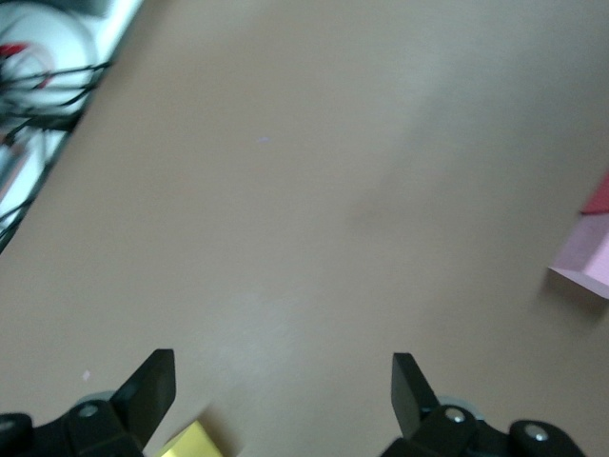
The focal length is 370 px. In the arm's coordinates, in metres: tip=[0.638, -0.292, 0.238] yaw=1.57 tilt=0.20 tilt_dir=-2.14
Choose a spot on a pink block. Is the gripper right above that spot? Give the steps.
Pink block: pixel (582, 261)
Going straight down, the gripper lands at: (335, 293)
Error right in the picture: about 0.227 m
Error up in the picture: about 0.034 m
Picture right, in the arm's axes = (cos(yaw), sin(yaw)) = (cos(1.57), sin(1.57)) = (0.001, 1.000)
Picture up, in the arm's axes = (-sin(yaw), cos(yaw)) = (-1.000, 0.001)
Move = error right * picture right + error up * picture up = 0.227 * (0.001, 1.000) + 0.034 * (-1.000, 0.001) = (-0.034, 0.227) m
New position = tip + move = (0.638, -0.292) + (-0.034, 0.227) = (0.604, -0.065) m
Length of the move = sqrt((-0.034)^2 + 0.227^2) = 0.230 m
Lined up (within 0.02 m)? 0.230 >= 0.02, so no
